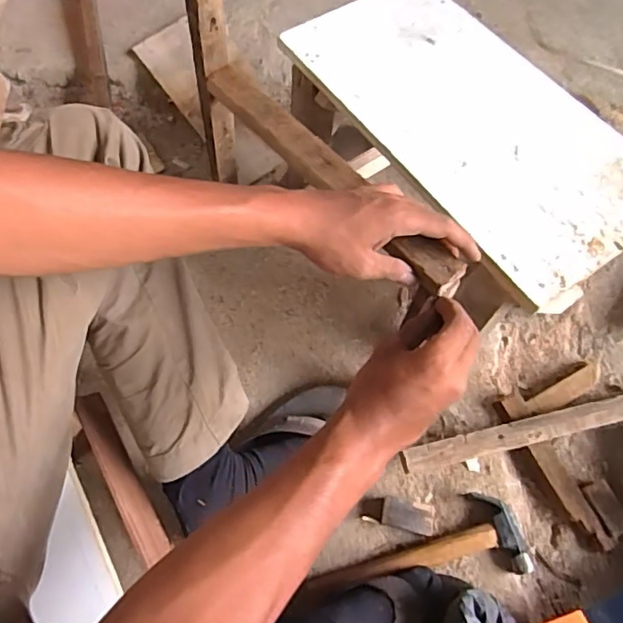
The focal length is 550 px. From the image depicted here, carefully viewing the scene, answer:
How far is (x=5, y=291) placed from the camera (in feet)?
1.347

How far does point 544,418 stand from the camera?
686 millimetres

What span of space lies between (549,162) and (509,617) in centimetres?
48.2

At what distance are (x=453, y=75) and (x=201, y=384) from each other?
17.26 inches

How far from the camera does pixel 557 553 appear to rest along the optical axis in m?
0.677

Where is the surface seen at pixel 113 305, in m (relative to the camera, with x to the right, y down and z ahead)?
(-0.193, -0.007, 0.525)

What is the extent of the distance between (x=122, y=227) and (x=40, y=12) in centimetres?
93.5

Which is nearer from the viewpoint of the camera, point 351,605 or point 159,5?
point 351,605

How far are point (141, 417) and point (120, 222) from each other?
10.50 inches

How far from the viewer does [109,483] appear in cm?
59.4

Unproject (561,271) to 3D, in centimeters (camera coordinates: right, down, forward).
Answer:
(22.6, -3.8, 51.5)

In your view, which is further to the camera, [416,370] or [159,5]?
[159,5]

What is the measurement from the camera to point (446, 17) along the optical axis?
0.661 meters

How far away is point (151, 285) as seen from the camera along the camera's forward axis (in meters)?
0.543

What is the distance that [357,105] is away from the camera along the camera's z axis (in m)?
0.591

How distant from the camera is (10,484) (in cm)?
39.1

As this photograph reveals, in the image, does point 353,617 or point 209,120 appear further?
point 209,120

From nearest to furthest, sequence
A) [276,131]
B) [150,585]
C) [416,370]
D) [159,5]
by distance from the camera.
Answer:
[150,585] < [416,370] < [276,131] < [159,5]

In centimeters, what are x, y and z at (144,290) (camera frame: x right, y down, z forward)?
(-16.7, -2.2, 53.8)

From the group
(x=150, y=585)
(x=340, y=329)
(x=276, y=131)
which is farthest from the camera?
(x=340, y=329)

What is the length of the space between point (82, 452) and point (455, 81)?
61.4 cm

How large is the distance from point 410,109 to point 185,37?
1.845ft

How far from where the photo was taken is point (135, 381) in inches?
21.32
